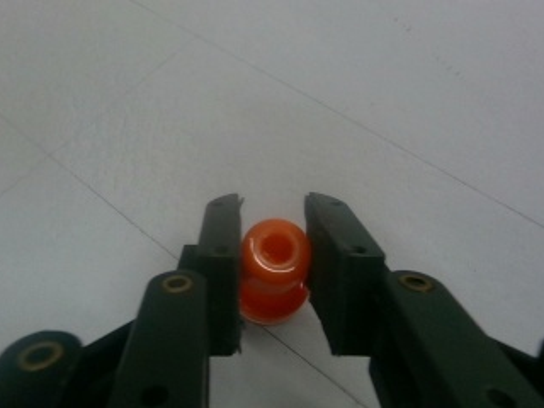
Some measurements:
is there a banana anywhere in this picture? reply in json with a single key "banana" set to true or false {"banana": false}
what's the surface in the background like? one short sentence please it's a plain, pale grey-white surface with thin dark lines running across it.
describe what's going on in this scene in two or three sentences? a dark two-fingered gripper has a small, shiny orange object between its jaws. the object is rounded with a dip in the top. behind it is a pale surface marked with a few thin lines.
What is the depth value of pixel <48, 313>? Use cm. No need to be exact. 12 cm
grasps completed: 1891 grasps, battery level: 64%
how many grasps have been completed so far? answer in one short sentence 1891 grasps have been completed so far.
